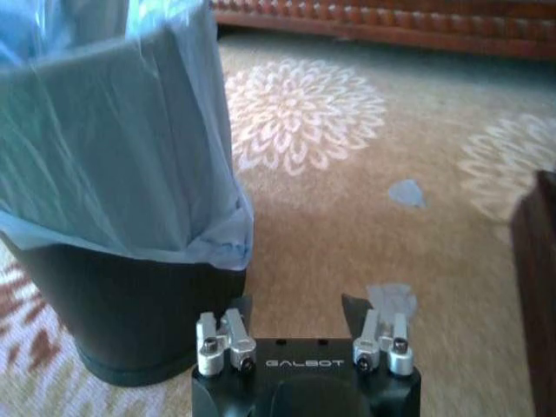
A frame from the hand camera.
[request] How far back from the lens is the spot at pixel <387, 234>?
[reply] I'd estimate 432 mm.
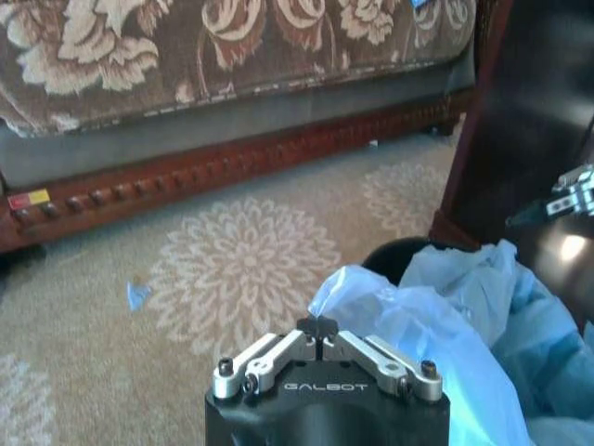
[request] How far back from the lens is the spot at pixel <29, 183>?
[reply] I'd estimate 554 mm.
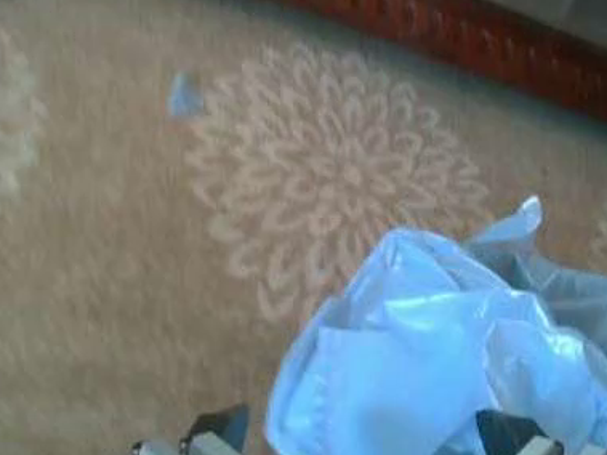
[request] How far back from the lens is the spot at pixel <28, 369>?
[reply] I'd estimate 497 mm.
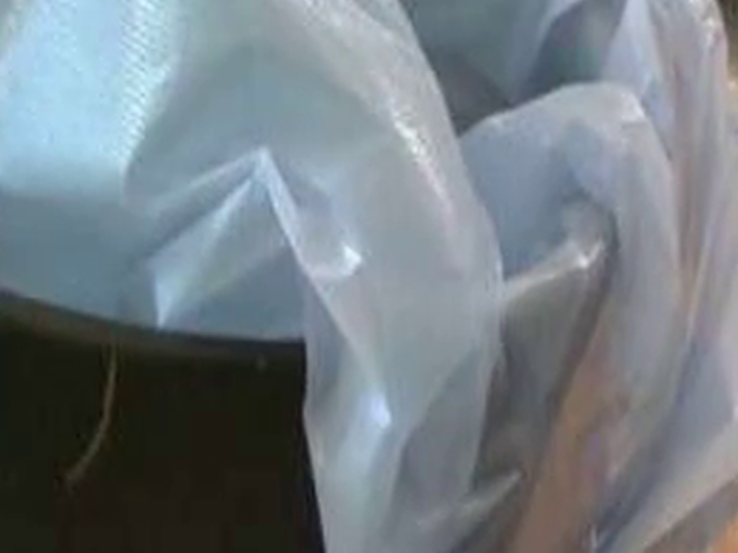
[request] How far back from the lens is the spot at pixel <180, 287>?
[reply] I'd estimate 159 mm.
